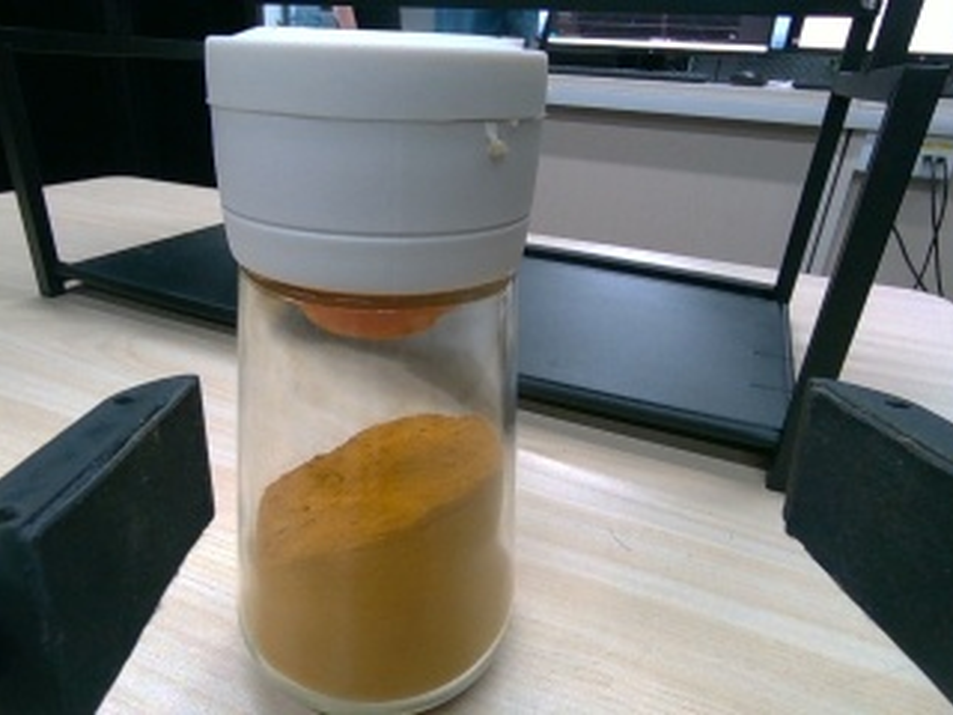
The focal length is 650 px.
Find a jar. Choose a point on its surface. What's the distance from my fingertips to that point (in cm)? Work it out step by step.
Where the fingertips would meet: at (489, 396), depth ≈ 11.2 cm
Jar: at (379, 373), depth ≈ 11.5 cm
Forward = object depth − fingertip depth = 11.5 − 11.2 = 0.3 cm
Right of the fingertips ≈ -1.9 cm
Down from the fingertips ≈ -0.4 cm
Straight-line distance = √(forward² + right² + down²) = √(0.3² + (-1.9)² + (-0.4)²) = 2.0 cm
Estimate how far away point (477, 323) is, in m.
0.12
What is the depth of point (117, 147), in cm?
159.3
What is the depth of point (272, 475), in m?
0.13
